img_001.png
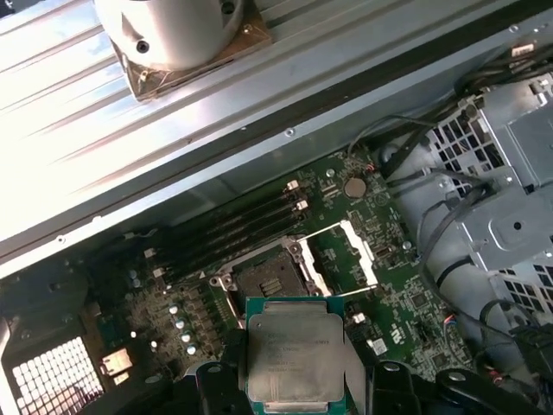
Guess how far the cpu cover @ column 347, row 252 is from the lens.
Roughly 32.9 cm from the viewpoint.
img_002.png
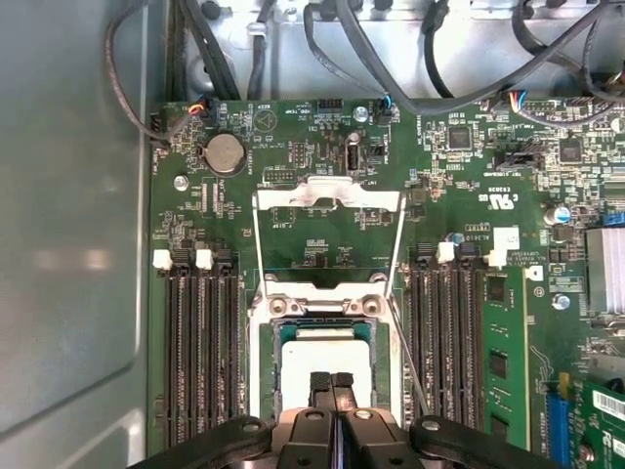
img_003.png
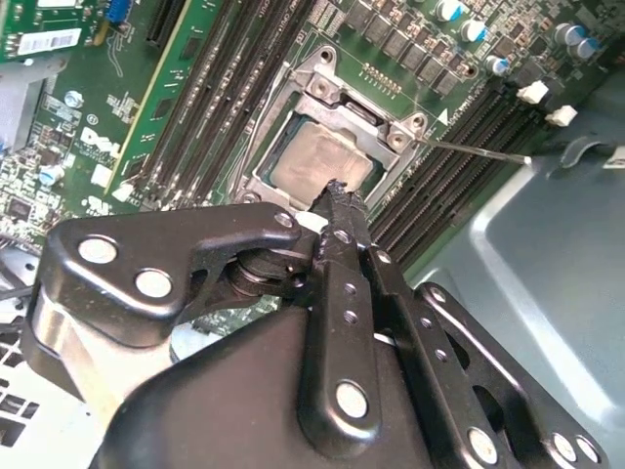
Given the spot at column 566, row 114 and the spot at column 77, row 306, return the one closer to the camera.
That's the spot at column 77, row 306.
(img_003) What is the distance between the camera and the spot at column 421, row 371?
Somewhere near 7.8 cm.
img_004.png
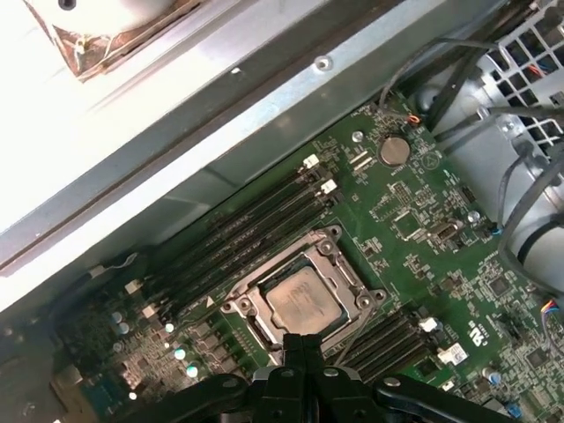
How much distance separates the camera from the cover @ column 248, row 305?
Approximately 24.3 cm.
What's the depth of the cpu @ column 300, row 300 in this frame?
Its depth is about 24.2 cm.
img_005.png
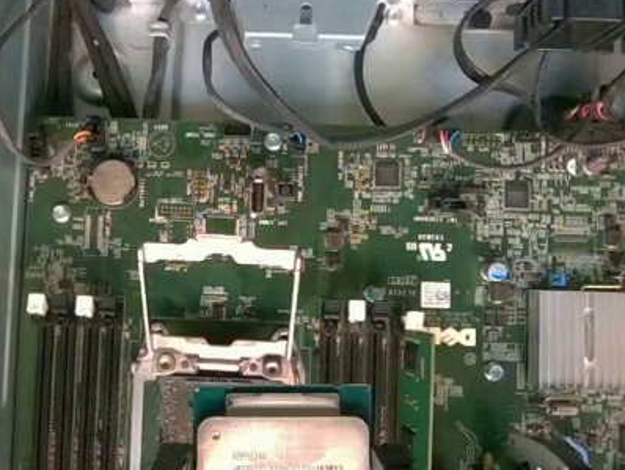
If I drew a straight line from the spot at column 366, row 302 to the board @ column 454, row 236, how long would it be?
About 5.1 cm.
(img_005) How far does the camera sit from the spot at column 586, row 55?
It's about 29.0 cm away.
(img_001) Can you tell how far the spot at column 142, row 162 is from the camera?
Maybe 36.6 cm.
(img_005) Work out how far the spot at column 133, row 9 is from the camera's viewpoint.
The camera is 29.6 cm from the spot at column 133, row 9.
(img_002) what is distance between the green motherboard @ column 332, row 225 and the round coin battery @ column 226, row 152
6.6 cm
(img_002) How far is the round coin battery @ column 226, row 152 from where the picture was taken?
About 19.8 cm.
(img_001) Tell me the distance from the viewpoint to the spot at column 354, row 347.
About 13.4 cm.
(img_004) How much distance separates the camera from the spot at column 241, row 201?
Around 25.0 cm.
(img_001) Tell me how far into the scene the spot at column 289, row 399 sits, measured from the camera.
Somewhere near 15.1 cm.
